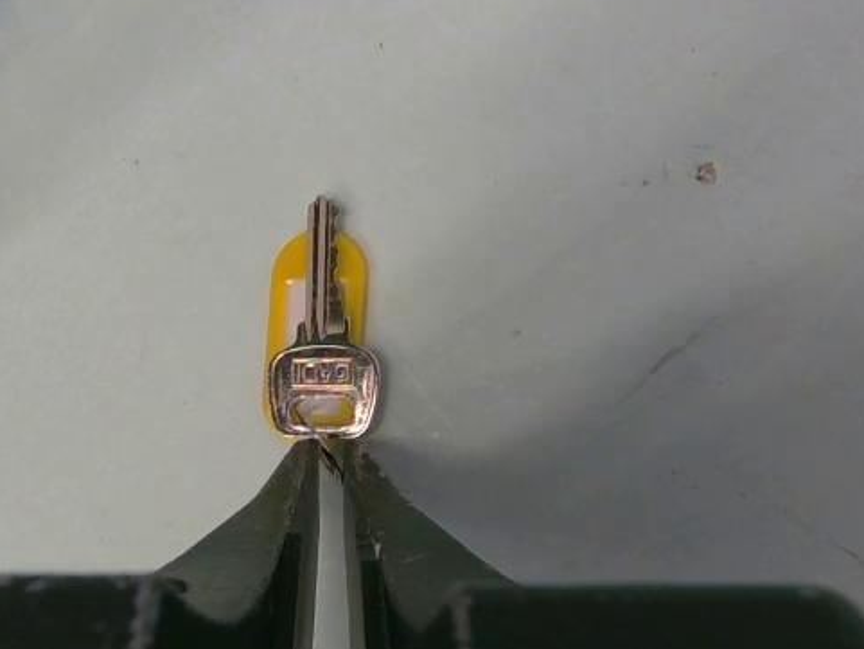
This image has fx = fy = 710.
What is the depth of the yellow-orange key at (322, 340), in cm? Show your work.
Actual size ≈ 5.1 cm
Edge pixels: (319, 435), (328, 199)
Apparent size = √((328 − 319)² + (435 − 199)²) = 236 px
Distance = focal length × actual size ÷ apparent size = 710 × 5.1 ÷ 236 = 15.3 cm
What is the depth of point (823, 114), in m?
0.125
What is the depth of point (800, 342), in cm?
12.4
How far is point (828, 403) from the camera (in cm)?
12.2
